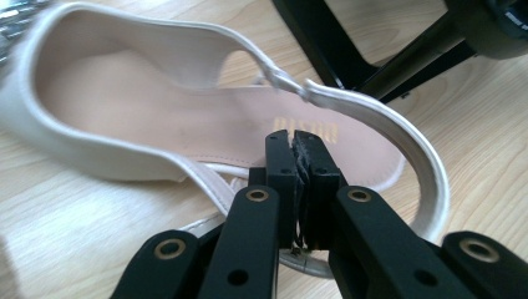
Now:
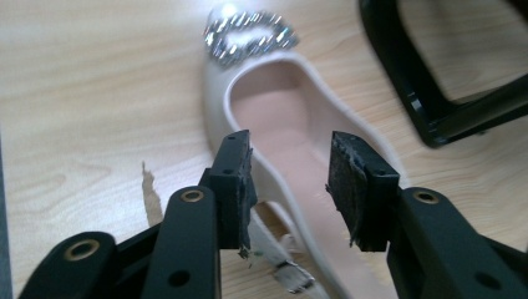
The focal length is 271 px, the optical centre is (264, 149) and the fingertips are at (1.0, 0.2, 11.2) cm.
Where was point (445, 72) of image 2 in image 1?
[361, 35]
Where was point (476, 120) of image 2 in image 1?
[392, 83]
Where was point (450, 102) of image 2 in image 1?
[370, 65]
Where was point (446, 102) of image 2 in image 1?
[368, 66]
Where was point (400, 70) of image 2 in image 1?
[311, 36]
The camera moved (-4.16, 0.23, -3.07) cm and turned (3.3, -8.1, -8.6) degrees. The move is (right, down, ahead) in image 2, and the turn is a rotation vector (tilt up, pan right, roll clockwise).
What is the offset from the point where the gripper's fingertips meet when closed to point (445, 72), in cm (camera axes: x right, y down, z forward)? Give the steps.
In image 1: (361, 35)
Lens distortion: small
Without the rotation = (361, 35) rotated by (-3.3, 8.1, 8.6) degrees = (420, 65)
Parallax in x = 420 - 445 = -25 px
Pixels from centre = 420 - 264 = 156 px
Depth = (focal length · move right - pixels from centre · move ahead) / parallax = (271 · (-4.16) - 156 · (-3.07)) / (-25) = (-1127.36 - (-478.92)) / (-25) = -648.44 / (-25) = 25.9 cm
Right of the camera ≈ 17.4 cm
Down from the camera ≈ -7.5 cm
Offset = (right, down, depth) - fingertips = (17.4, -7.5, 25.9) - (1.0, 0.2, 11.2) = (16.4, -7.7, 14.7) cm
Between the fingers? no
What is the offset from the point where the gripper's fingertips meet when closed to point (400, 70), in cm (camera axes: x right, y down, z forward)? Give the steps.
In image 1: (311, 36)
Lens distortion: small
Without the rotation = (311, 36) rotated by (-3.3, 8.1, 8.6) degrees = (366, 61)
Parallax in x = 366 - 400 = -34 px
Pixels from centre = 366 - 264 = 102 px
Depth = (focal length · move right - pixels from centre · move ahead) / parallax = (271 · (-4.16) - 102 · (-3.07)) / (-34) = (-1127.36 - (-313.14)) / (-34) = -814.22 / (-34) = 23.9 cm
Right of the camera ≈ 12.1 cm
Down from the camera ≈ -7.1 cm
Offset = (right, down, depth) - fingertips = (12.1, -7.1, 23.9) - (1.0, 0.2, 11.2) = (11.1, -7.3, 12.7) cm
Between the fingers? no
